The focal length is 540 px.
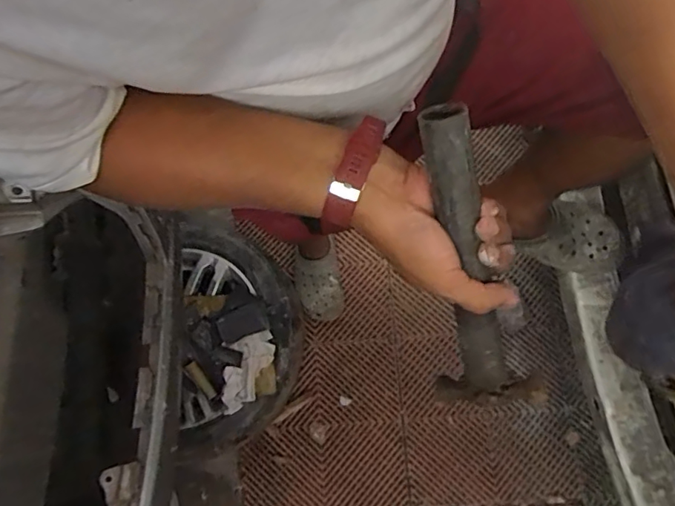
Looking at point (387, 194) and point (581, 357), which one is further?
point (581, 357)

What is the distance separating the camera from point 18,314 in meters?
0.57

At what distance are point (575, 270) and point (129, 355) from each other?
0.80 metres

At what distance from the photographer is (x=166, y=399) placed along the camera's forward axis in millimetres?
727

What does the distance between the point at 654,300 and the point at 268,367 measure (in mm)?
924

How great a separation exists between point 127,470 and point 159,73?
52.2 centimetres

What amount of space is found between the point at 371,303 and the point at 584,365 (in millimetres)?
596

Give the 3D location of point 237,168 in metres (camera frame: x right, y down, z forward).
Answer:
(-0.072, -0.061, 0.392)

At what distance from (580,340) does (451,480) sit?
0.56 meters

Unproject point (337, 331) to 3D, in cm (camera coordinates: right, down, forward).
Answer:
(-0.1, 20.2, 139.8)

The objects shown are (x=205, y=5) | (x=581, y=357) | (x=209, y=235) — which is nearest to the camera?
(x=205, y=5)

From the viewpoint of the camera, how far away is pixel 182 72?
13.35 inches

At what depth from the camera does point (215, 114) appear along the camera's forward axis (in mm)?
401

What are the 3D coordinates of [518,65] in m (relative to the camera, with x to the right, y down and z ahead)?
(0.172, -0.179, 0.517)

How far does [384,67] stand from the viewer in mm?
424

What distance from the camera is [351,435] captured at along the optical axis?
1.34 metres

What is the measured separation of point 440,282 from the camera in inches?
15.22

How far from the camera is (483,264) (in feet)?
1.32

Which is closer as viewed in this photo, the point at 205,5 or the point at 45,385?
the point at 205,5

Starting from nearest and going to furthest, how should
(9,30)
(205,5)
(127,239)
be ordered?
(9,30) < (205,5) < (127,239)

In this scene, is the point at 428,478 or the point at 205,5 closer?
the point at 205,5

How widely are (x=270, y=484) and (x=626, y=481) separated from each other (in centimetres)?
78.2

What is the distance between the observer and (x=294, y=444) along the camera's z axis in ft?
4.36
